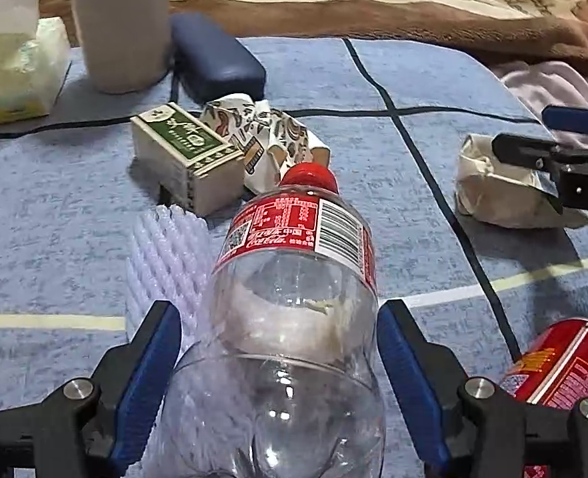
Could you check which is nearer to the camera, the red drink can near column 569, row 367 or the blue cloth near column 32, row 227?
red drink can
depth from camera for the crumpled patterned wrapper near column 269, row 137
Answer in mm. No need to be exact. Number only.
208
The point at column 21, row 119 or the point at column 445, row 419: which one is farther away from the camera?
point at column 21, row 119
